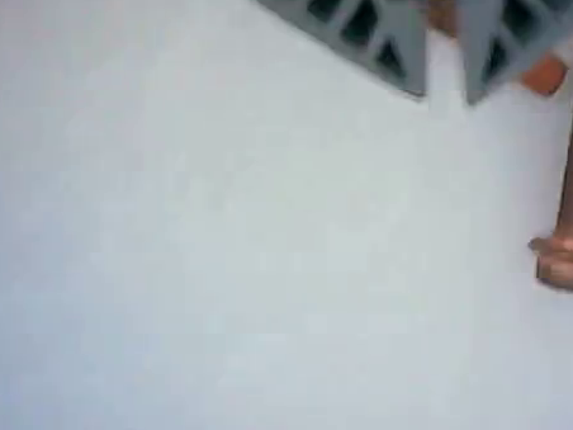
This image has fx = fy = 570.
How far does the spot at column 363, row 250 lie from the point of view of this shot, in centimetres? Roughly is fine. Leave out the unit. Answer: 29
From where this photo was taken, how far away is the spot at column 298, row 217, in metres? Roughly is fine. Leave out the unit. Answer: 0.31
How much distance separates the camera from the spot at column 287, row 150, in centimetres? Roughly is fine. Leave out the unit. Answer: 32
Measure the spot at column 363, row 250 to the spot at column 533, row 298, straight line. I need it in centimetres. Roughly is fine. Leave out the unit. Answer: 8
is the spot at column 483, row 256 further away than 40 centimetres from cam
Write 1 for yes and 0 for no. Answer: 0
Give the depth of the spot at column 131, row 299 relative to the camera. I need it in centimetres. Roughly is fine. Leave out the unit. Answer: 31
